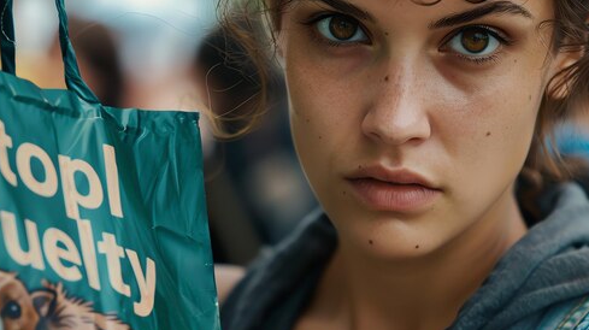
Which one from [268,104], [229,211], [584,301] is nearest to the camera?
[584,301]

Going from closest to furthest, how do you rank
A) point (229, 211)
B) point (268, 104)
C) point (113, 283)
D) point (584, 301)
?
point (113, 283)
point (584, 301)
point (268, 104)
point (229, 211)

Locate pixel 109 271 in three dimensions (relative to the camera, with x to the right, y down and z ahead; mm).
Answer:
(-210, 121, 1097)

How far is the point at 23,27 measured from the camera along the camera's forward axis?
4340 millimetres

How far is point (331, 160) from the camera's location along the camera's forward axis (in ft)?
4.66

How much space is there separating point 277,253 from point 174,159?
2.34ft

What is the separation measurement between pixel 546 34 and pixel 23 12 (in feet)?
11.4

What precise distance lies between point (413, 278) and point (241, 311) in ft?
1.22

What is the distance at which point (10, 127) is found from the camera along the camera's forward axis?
3.45 feet

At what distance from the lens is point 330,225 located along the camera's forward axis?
1.88m

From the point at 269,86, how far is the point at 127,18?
2290 millimetres

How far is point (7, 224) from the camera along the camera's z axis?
103cm

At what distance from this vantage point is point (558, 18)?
1.41m

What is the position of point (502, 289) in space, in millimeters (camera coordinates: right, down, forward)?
(298, 179, 1396)

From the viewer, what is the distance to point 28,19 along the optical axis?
4.43 metres

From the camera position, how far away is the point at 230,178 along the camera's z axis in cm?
378

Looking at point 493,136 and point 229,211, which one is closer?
point 493,136

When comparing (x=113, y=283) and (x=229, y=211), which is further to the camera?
(x=229, y=211)

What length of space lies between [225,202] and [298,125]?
7.13 feet

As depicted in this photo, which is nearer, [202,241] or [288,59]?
[202,241]

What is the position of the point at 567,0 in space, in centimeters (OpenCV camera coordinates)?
(39, -24, 141)

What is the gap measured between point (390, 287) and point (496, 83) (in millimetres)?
431

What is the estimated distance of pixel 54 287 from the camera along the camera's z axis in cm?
104
